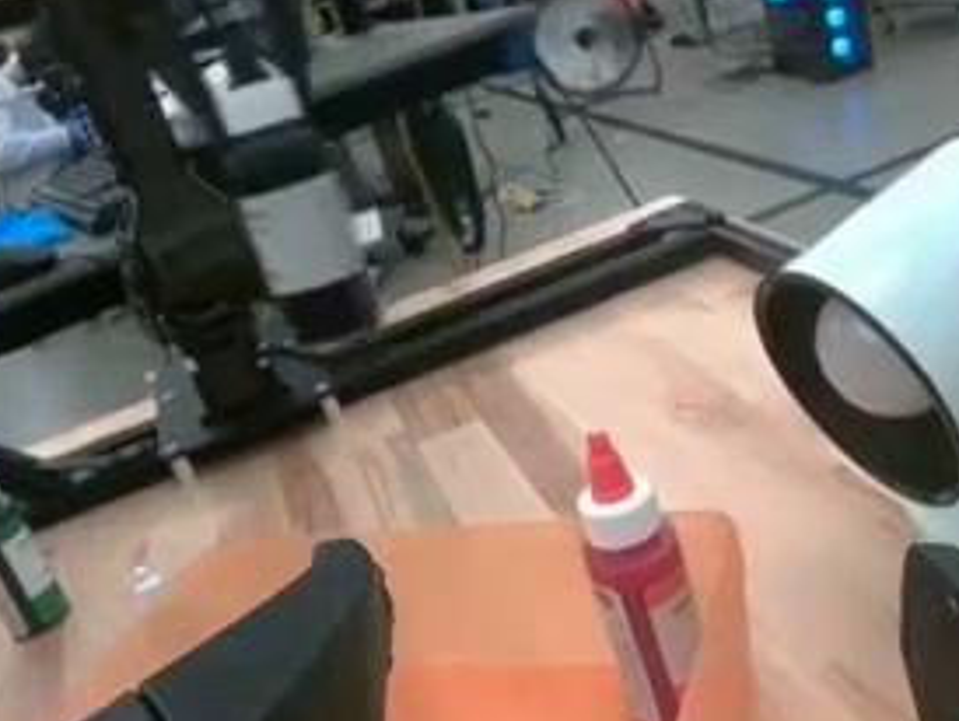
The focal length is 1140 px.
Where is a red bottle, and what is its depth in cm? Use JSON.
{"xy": [631, 558], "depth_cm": 39.2}
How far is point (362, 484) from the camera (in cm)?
68.2
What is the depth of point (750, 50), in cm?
487.4
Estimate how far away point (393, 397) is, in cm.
79.2
